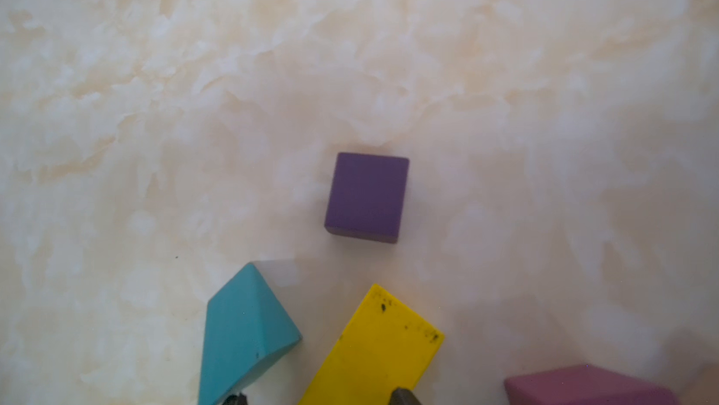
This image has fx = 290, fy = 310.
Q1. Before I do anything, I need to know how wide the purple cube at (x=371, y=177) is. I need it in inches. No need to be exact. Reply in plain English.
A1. The true width of the purple cube at (x=371, y=177) is 1 inch.

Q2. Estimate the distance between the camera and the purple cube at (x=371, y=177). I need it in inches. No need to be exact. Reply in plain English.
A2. Relative to the camera, the purple cube at (x=371, y=177) sits at a depth of 5 inches.

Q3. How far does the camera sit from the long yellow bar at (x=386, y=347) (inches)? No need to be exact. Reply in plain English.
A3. The depth of the long yellow bar at (x=386, y=347) is 4 inches.

